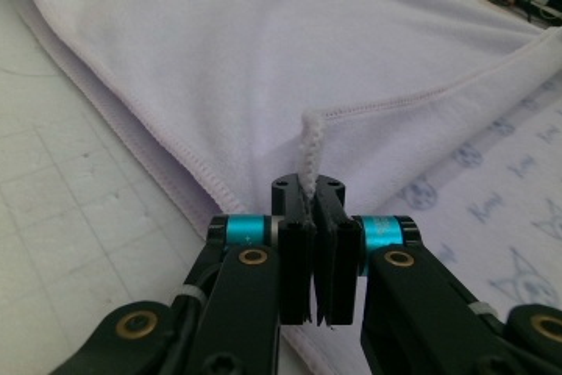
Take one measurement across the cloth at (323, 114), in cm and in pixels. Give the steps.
Actual size: about 27.3 cm
Endpoints: (44, 44), (509, 162)
Apparent size = sqrt((509 - 44)^2 + (162 - 44)^2) = 480 px
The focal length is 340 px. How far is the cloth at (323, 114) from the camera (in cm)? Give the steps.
Distance = focal length * actual size / apparent size = 340 * 27.3 / 480 = 19.3 cm
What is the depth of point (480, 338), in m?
0.05
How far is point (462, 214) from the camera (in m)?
0.17
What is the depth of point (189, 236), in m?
0.13
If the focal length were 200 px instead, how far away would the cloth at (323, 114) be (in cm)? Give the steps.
Distance = focal length * actual size / apparent size = 200 * 27.3 / 480 = 11.4 cm
